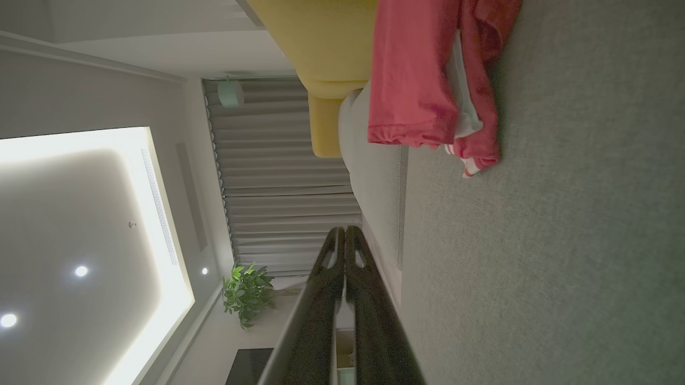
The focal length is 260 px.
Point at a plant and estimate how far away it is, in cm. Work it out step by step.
Position in the image: (246, 292)
Endpoints: (225, 312), (267, 276)
Span in the image = √((267 - 225)² + (312 - 276)²) = 55 px
Physical span ≈ 71.4 cm
Depth = focal length × physical span / span in the image = 260 × 71.4 / 55 = 337.5 cm
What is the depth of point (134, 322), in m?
2.388
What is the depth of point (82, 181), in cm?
194.1
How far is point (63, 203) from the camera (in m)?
1.794
